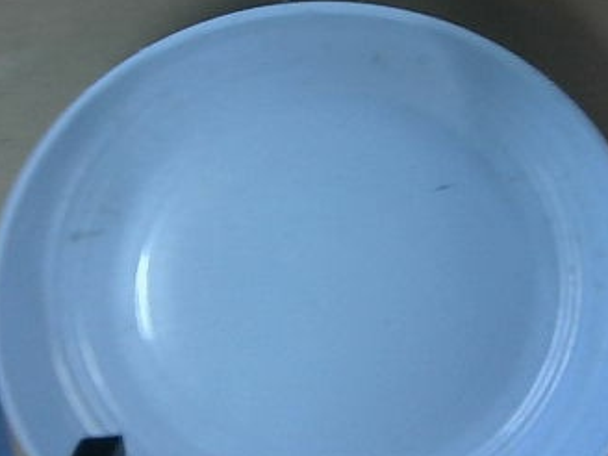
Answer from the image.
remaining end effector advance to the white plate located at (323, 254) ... 11 cm
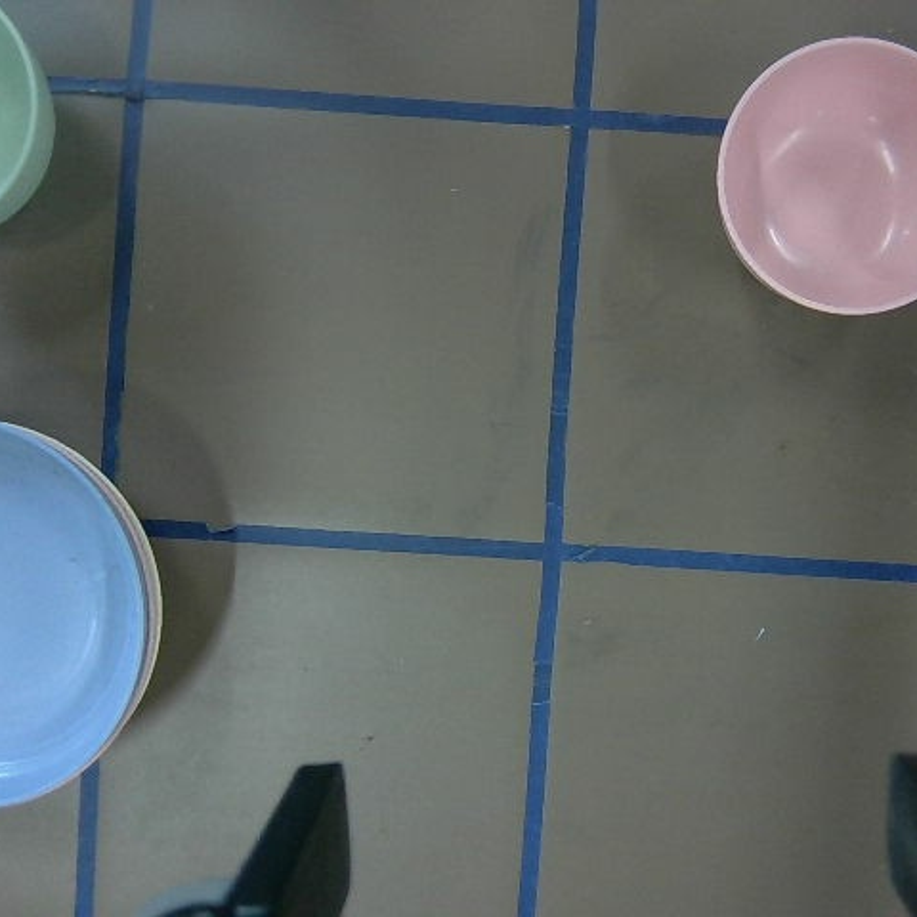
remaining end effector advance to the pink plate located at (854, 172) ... 34 cm
